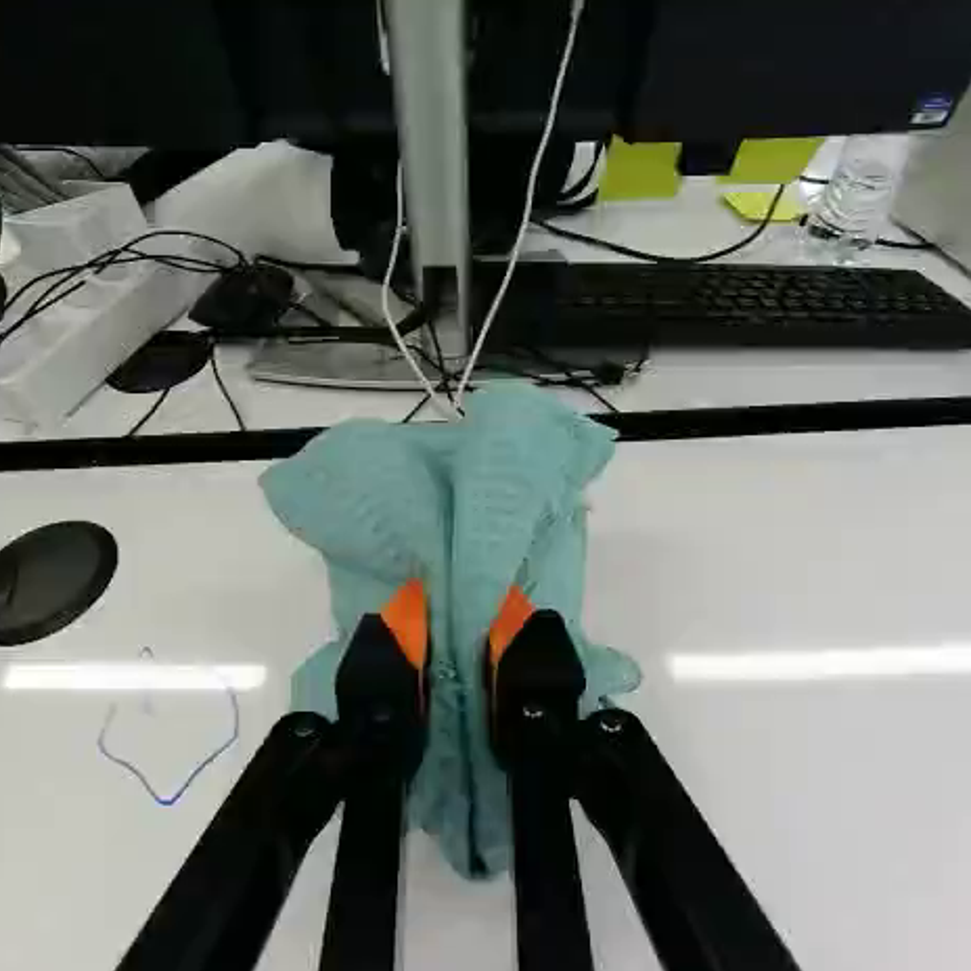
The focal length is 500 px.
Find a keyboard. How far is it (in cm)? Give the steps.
Position in the image: (637, 306)
Edges: (503, 306), (965, 306)
Apparent span = 965 - 503 = 462 px
True span ≈ 40.9 cm
Distance = focal length × true span / apparent span = 500 × 40.9 / 462 = 44.3 cm
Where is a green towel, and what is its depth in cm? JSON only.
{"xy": [371, 513], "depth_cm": 16.7}
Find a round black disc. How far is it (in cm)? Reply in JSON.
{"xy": [47, 576], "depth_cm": 31.1}
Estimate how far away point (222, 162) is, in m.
0.470
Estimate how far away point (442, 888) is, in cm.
21.1
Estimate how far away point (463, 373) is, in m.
0.397
